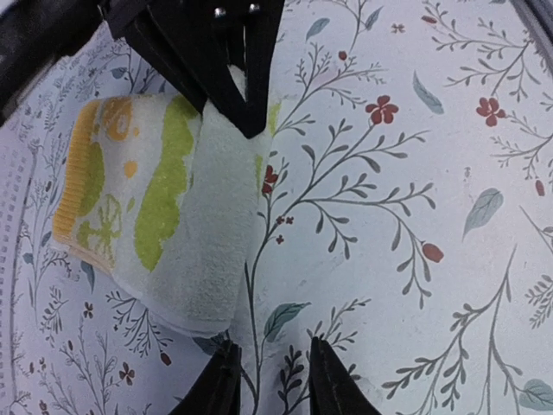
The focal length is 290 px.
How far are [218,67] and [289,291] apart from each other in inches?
4.16

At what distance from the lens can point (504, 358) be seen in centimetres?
9.2

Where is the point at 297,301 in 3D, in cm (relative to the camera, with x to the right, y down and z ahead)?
(1.1, 4.5, 13.1)

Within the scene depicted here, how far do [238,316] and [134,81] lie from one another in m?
0.213

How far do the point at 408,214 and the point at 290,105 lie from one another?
0.089 meters

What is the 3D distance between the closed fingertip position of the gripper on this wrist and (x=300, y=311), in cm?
3.7

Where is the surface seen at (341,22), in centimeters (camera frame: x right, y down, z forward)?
(4.6, -12.4, 17.3)

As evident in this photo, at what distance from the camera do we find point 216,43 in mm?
110

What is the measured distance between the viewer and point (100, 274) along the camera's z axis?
0.174 metres

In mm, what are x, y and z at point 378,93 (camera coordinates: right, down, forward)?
(58, -61, 149)

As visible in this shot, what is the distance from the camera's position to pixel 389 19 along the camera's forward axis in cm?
16.3

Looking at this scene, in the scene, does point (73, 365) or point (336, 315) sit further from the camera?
point (73, 365)

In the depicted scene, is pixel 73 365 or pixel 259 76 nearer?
pixel 259 76

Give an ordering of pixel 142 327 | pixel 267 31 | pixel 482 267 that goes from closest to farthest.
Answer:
pixel 482 267 < pixel 267 31 < pixel 142 327

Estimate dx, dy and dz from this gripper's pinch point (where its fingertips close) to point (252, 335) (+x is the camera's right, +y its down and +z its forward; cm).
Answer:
(-1.1, 1.2, 3.8)

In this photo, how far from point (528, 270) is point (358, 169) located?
0.325ft

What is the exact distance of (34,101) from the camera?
1.044ft

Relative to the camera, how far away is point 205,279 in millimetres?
124

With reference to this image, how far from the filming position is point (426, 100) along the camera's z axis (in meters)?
0.139

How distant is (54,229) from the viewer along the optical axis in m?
0.170

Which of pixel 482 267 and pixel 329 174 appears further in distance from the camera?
pixel 329 174

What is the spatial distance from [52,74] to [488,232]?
516mm

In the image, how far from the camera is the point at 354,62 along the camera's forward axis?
16.0 cm

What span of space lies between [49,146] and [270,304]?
0.946 ft

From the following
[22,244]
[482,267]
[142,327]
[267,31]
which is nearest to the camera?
[482,267]

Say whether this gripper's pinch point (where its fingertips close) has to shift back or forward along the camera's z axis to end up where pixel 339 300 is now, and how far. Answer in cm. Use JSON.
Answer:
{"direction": "forward", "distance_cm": 3.2}

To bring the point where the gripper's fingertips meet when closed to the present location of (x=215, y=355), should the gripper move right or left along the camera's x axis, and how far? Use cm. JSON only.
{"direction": "left", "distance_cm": 1.8}
